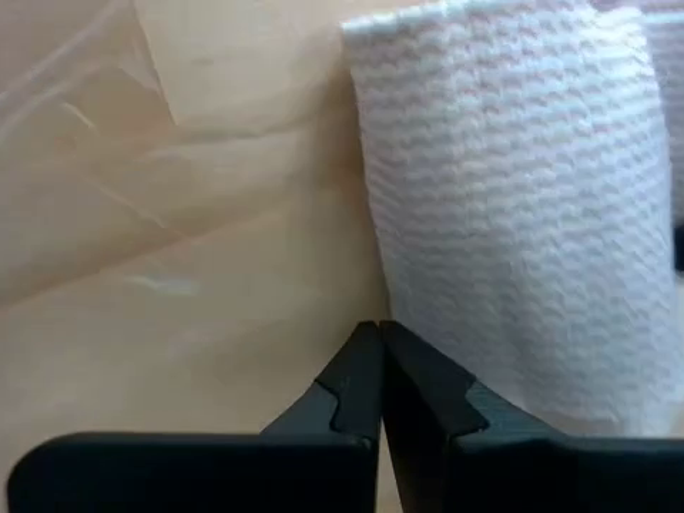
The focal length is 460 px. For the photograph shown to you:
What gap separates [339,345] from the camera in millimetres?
106

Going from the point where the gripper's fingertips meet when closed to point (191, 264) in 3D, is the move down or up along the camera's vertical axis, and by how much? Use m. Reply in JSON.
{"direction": "up", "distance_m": 0.019}

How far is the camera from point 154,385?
0.296ft

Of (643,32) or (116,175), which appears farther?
(643,32)

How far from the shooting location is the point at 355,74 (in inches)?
3.49

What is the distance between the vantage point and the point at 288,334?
0.100 m

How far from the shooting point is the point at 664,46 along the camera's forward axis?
0.363 ft

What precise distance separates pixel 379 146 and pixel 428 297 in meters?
0.034

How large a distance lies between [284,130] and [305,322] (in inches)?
1.61

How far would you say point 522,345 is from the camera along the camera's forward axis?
99 millimetres

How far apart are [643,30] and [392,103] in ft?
0.206

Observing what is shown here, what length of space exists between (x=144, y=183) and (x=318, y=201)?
1.32 inches

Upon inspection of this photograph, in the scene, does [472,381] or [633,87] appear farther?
[633,87]

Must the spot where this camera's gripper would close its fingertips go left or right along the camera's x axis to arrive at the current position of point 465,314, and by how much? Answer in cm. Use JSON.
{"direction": "right", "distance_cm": 1.9}

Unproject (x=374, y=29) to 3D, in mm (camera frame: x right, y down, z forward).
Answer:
(6, -42, 85)

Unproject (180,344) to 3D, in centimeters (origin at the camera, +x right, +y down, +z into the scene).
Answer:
(-3.2, 1.7, 9.0)

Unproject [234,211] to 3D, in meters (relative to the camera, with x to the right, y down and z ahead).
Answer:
(-0.021, -0.009, 0.089)

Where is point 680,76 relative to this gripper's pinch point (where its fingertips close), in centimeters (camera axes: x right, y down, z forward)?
(7.6, -6.5, 0.5)

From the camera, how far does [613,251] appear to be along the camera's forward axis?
0.097m

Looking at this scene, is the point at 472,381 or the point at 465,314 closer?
the point at 472,381

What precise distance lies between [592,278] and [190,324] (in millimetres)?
83

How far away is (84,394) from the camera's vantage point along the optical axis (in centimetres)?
8.5

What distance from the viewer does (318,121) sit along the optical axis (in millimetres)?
91

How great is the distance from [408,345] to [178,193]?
5.1 centimetres

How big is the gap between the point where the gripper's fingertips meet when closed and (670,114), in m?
0.094
